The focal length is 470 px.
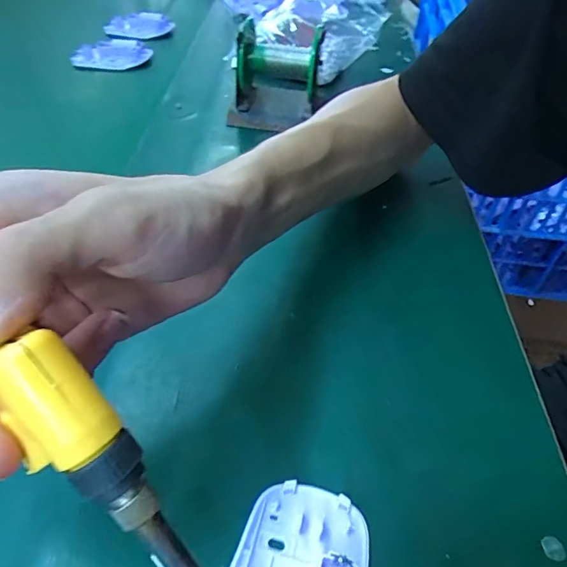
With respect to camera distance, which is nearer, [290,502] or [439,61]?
[290,502]

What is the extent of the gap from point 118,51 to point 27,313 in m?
0.533

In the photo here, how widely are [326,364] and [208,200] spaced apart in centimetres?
15.7

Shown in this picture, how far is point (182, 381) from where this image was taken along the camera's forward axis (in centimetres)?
27.1

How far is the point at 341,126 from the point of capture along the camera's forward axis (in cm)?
29.4

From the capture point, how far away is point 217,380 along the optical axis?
0.278 meters

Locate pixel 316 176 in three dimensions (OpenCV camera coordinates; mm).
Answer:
(19, -61, 266)

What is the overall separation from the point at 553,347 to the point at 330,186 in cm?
86.5

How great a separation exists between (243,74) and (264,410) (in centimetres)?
33.5

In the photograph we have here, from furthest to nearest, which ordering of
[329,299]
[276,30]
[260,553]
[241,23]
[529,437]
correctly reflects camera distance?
[241,23] → [276,30] → [329,299] → [529,437] → [260,553]

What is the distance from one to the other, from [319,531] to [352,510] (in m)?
0.018

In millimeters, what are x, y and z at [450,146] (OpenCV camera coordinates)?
(114, -93, 319)

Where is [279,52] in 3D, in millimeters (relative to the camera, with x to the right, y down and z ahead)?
(-4, -224, 452)

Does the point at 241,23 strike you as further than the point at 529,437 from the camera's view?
Yes

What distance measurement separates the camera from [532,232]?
688mm

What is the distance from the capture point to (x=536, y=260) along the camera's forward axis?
0.715 meters

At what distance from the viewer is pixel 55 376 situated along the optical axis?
0.124 metres

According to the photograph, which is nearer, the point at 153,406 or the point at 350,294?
the point at 153,406

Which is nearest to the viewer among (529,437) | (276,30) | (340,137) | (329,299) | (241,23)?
(529,437)

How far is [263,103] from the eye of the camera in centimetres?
47.7

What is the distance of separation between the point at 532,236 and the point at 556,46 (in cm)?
48.4

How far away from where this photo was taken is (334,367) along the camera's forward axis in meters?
0.296

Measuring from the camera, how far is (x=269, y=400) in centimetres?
27.9
